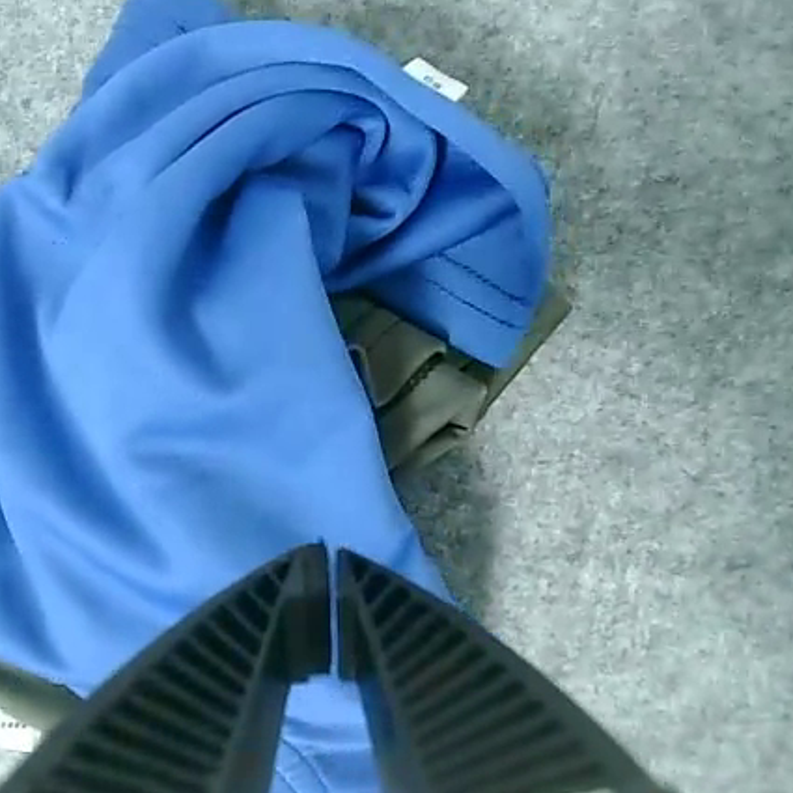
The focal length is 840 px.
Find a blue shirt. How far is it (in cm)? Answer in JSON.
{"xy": [157, 347], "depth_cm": 15.7}
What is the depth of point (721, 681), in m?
0.243
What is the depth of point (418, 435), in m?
0.205
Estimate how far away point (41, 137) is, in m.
0.242
